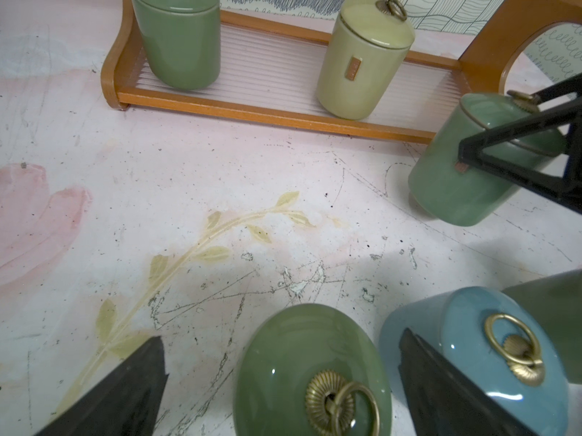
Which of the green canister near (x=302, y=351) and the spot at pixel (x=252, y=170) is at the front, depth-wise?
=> The green canister near (x=302, y=351).
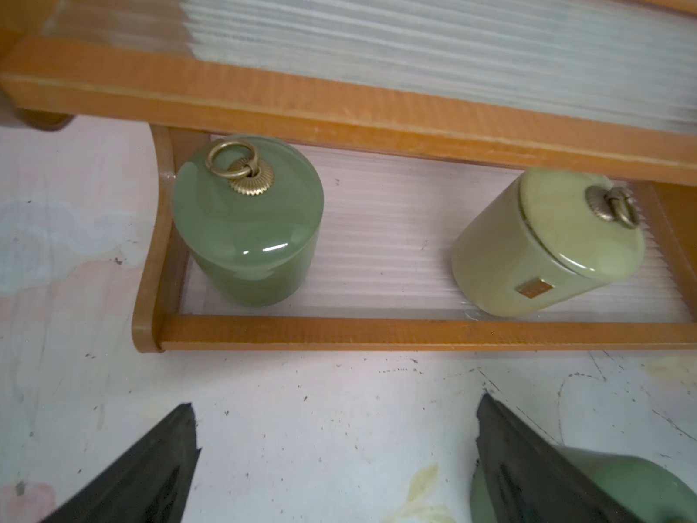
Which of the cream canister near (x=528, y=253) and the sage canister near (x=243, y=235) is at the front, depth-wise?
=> The sage canister.
